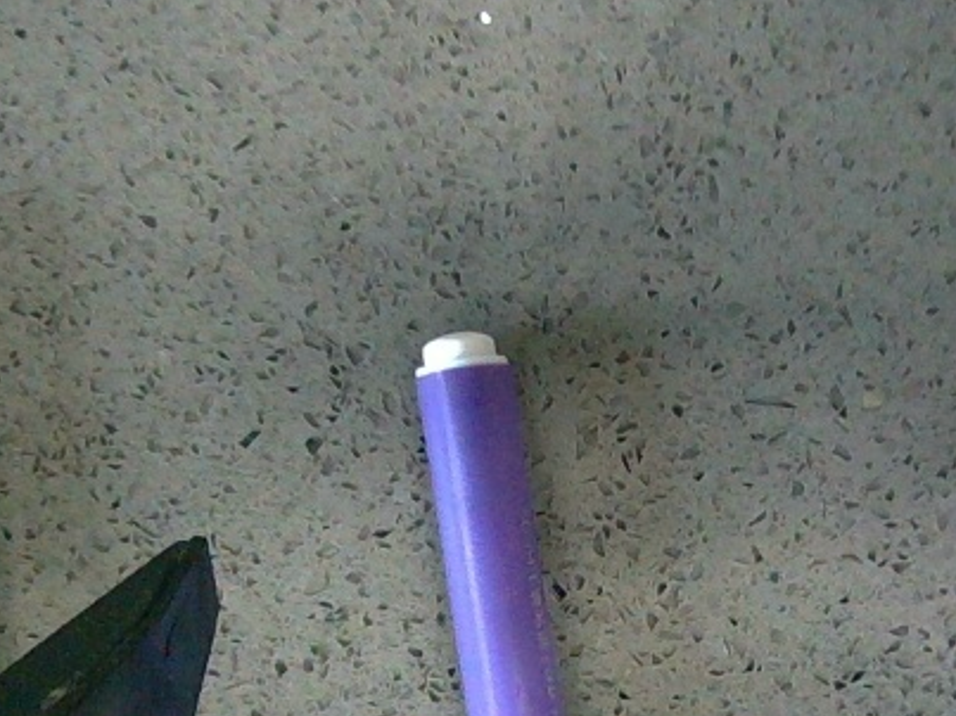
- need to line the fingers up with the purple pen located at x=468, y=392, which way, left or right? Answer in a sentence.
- To grasp the purple pen, the jaws have to slide left.
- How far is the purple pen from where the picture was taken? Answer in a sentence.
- The purple pen is at a depth of 15.2 centimeters.
